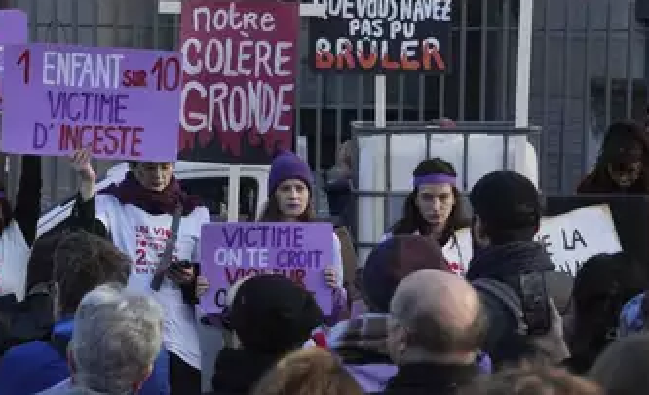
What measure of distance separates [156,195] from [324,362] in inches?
181

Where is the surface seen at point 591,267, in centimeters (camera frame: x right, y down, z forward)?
(86, 23, 618)

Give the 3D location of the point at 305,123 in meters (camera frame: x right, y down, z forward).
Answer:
(-0.18, -0.69, 17.78)

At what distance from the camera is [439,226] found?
7.93m

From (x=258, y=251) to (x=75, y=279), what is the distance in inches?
77.1

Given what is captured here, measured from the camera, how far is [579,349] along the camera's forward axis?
611 cm

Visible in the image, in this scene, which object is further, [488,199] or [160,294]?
[160,294]

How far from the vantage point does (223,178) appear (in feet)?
36.8

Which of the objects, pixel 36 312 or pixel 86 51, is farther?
pixel 86 51

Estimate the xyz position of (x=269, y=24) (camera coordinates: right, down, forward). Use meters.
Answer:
(-0.27, -0.86, 9.39)

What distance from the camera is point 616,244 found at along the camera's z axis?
26.0 ft

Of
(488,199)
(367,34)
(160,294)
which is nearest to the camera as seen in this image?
(488,199)

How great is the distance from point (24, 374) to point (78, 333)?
3.68 ft

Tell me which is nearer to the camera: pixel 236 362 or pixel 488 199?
pixel 236 362

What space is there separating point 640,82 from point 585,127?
434 centimetres

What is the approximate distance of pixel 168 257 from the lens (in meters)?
8.08

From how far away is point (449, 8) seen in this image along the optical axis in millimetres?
9955

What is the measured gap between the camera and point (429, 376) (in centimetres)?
450

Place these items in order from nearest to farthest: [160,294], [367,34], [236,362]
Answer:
1. [236,362]
2. [160,294]
3. [367,34]

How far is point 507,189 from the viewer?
6.08 metres

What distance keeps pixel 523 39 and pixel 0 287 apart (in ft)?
9.76

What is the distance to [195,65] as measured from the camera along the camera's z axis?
931cm

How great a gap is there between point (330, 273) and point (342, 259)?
0.98ft
